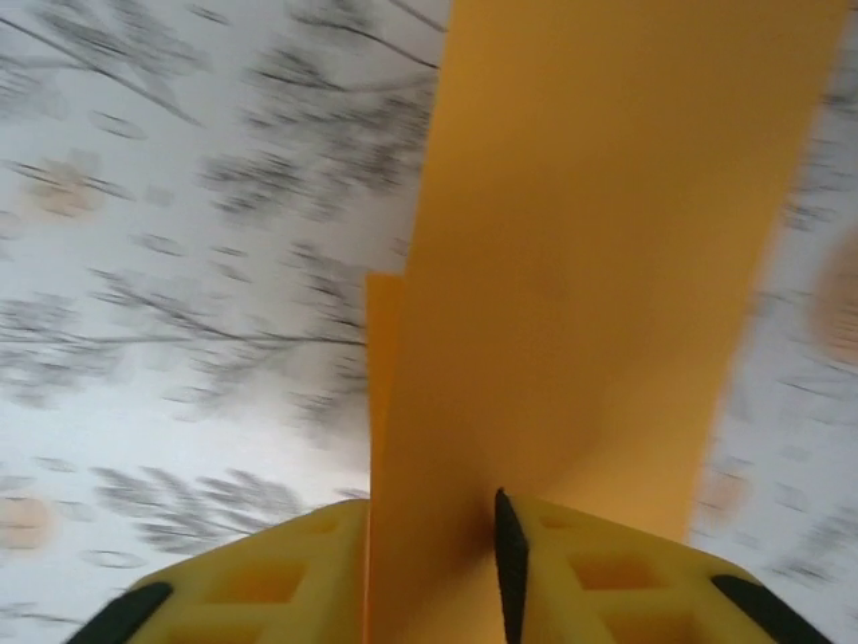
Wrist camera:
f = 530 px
What depth would a depth sensor at the camera report for the orange sheet near 614,140? Roughly is fine. Reply in plain English.
=> That's 11 cm.
lateral offset of the orange sheet near 614,140 from the gripper fingers? Roughly is fine. Reply in plain English.
=> Something like 4 cm right.
How big a vertical shift, in the gripper's own frame, aims the gripper at the orange sheet near 614,140? Roughly is fine. Reply in plain English.
=> Move 6 cm up.
